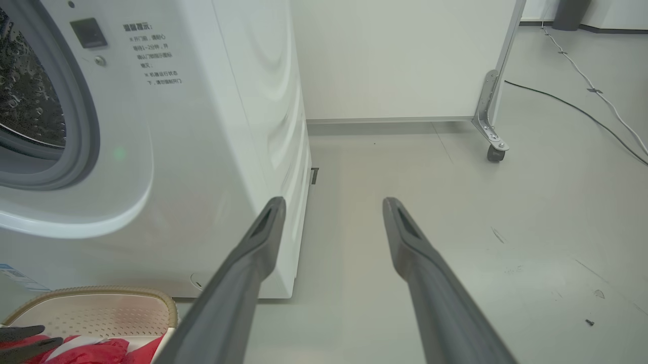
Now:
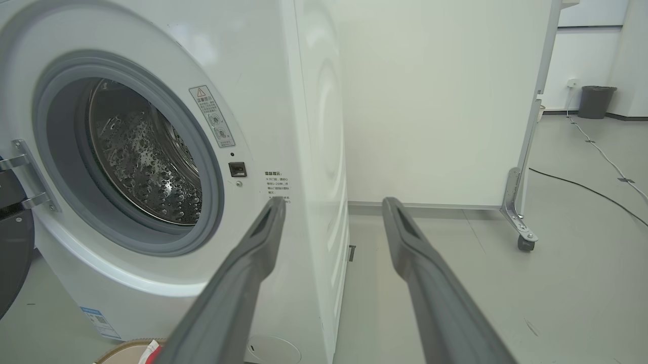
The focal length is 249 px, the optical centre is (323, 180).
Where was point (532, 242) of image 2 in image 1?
[503, 152]
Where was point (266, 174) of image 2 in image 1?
[127, 29]
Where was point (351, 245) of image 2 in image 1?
[313, 168]
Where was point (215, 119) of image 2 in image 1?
out of view
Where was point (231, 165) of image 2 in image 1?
[75, 26]
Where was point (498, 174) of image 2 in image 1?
[474, 79]
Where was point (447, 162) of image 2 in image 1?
[420, 65]
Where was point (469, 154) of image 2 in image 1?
[444, 55]
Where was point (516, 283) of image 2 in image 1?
[483, 193]
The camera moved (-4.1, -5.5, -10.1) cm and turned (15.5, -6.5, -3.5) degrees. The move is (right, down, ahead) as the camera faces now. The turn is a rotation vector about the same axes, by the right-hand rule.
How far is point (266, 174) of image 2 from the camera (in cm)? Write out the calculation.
In image 1: (127, 29)
Lens distortion: too large to triangulate
Estimated depth ≈ 30.4 cm
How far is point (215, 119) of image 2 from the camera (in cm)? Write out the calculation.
In image 1: out of view, so can't triangulate
Estimated depth ≈ 30.4 cm
